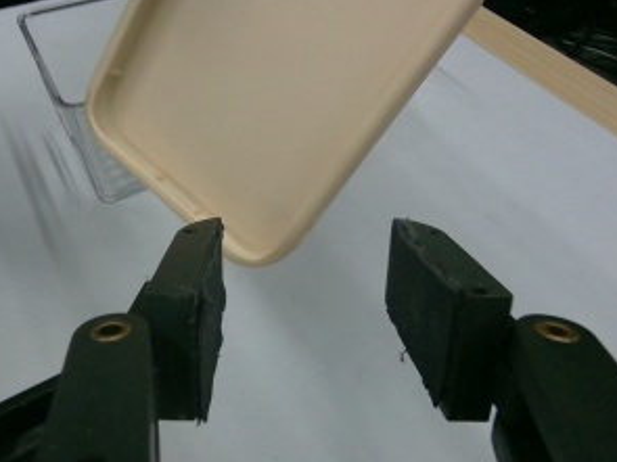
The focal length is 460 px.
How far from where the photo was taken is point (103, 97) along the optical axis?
0.436ft

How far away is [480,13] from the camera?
1.596 ft

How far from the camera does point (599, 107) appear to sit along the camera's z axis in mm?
405

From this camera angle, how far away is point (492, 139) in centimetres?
33.5

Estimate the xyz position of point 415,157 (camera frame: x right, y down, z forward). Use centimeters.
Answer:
(7.1, -5.0, 31.4)

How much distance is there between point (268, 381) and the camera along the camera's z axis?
212 mm

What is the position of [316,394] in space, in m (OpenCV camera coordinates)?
(0.003, 0.075, 0.212)

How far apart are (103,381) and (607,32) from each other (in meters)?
2.011

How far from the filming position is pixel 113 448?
0.153 feet

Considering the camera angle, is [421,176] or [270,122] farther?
[421,176]

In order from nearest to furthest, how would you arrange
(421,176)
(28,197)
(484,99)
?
(28,197) < (421,176) < (484,99)

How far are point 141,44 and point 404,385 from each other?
18.2cm

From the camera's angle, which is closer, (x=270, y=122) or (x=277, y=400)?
(x=270, y=122)

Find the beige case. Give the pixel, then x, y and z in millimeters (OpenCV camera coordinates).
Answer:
(287, 93), at (-6, -37, 122)

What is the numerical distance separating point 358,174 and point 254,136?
181 millimetres

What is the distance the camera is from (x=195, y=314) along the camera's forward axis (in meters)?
0.070

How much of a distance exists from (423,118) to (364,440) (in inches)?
9.08

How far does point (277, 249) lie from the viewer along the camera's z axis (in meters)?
0.125

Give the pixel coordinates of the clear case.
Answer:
(74, 124)
